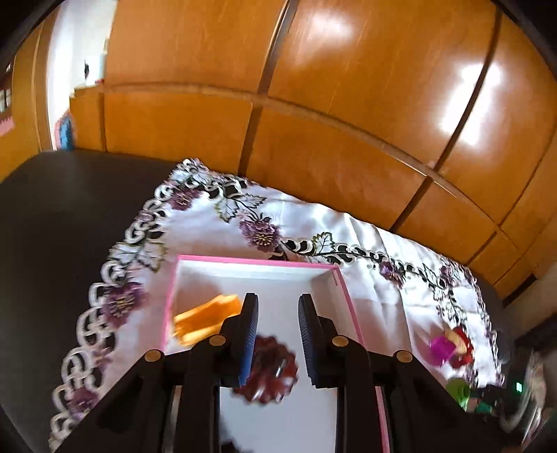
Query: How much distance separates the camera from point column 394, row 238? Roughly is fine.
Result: Maybe 41cm.
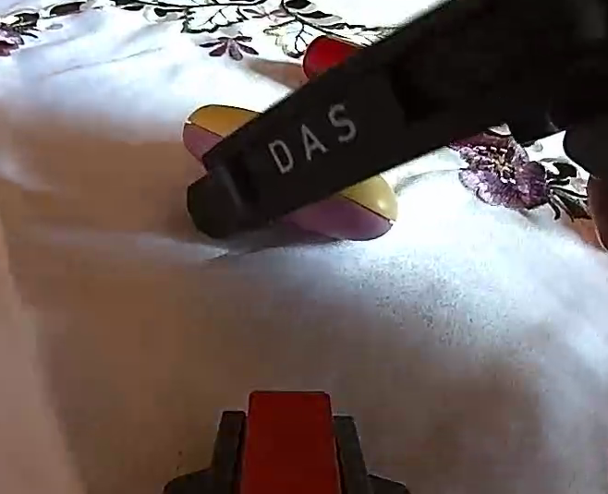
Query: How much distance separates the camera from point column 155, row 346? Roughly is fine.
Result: Maybe 14cm.
